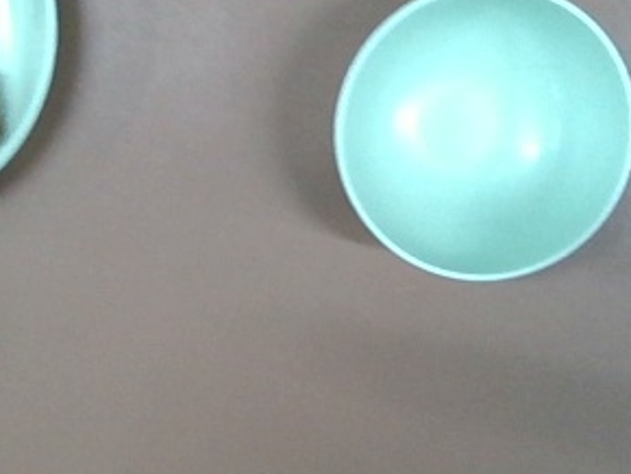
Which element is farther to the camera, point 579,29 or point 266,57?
point 266,57

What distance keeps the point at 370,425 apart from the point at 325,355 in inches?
1.84

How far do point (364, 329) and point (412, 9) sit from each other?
17.1 centimetres

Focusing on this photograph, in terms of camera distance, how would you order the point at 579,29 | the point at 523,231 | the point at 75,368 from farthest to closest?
the point at 75,368
the point at 523,231
the point at 579,29

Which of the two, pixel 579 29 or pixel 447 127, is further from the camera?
pixel 447 127

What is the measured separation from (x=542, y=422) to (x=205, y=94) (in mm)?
253

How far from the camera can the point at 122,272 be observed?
445 millimetres

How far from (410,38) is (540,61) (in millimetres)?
66

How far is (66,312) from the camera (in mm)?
447

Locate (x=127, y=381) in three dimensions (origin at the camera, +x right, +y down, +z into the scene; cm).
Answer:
(-10.3, 7.9, 45.5)

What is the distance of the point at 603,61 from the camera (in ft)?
1.27

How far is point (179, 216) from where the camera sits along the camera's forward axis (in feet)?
1.45

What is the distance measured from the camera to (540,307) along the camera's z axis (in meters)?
0.46

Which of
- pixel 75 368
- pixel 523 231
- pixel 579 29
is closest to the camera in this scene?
pixel 579 29

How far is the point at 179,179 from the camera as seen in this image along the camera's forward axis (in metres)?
0.44

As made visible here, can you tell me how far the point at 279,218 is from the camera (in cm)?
44.4

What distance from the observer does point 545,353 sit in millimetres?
461

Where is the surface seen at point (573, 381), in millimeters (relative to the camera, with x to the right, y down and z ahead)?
(138, 78, 464)

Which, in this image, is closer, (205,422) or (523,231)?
(523,231)

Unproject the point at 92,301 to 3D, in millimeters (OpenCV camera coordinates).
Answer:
(-120, 34, 447)

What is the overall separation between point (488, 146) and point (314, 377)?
0.499 feet

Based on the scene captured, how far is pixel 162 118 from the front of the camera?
1.418 ft

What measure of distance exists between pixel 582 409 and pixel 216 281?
0.21 meters
